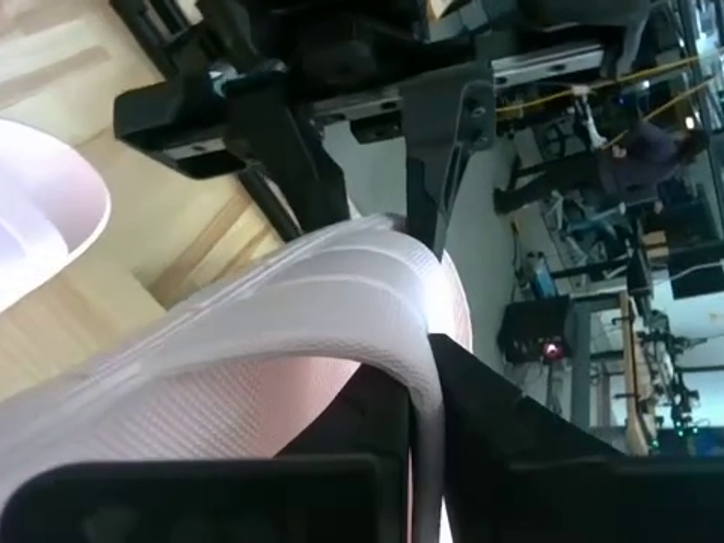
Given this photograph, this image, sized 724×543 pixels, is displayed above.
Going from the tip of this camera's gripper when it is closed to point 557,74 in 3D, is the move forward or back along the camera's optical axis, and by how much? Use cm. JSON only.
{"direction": "forward", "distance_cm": 6.4}

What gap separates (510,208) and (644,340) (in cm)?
145.9

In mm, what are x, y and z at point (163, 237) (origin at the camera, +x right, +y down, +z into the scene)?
(-212, -37, 534)

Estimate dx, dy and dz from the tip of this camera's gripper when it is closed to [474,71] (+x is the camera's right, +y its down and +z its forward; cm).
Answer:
(2.4, -8.6, 5.6)

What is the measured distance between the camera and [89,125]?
1.616 ft

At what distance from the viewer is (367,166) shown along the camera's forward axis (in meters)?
2.692

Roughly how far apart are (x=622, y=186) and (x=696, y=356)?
162.4 centimetres

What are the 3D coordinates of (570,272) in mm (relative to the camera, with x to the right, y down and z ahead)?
(1844, 5, 4264)

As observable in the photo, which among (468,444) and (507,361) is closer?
(468,444)

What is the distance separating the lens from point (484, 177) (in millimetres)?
4023

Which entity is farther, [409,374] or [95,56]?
[95,56]

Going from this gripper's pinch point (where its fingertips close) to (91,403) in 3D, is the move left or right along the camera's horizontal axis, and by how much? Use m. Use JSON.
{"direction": "left", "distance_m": 0.067}

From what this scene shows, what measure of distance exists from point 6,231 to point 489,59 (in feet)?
0.747

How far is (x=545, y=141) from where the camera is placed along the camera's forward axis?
4.523 m

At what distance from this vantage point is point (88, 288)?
315mm

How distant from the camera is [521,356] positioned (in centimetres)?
350.5

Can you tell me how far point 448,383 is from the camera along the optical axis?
0.080 metres

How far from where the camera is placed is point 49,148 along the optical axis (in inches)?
11.02

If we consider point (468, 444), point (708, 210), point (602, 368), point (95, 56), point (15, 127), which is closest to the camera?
point (468, 444)

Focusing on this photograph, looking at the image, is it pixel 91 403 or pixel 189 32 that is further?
pixel 189 32

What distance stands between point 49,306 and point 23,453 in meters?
0.236

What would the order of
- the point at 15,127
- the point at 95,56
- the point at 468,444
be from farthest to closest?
1. the point at 95,56
2. the point at 15,127
3. the point at 468,444

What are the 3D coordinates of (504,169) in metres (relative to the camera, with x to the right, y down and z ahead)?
(1.325, -0.946, 4.509)

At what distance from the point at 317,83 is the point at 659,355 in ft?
12.460

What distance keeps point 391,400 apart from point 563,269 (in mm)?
4795

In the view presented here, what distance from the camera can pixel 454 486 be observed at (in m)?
0.077

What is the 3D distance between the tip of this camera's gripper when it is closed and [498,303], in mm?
3695
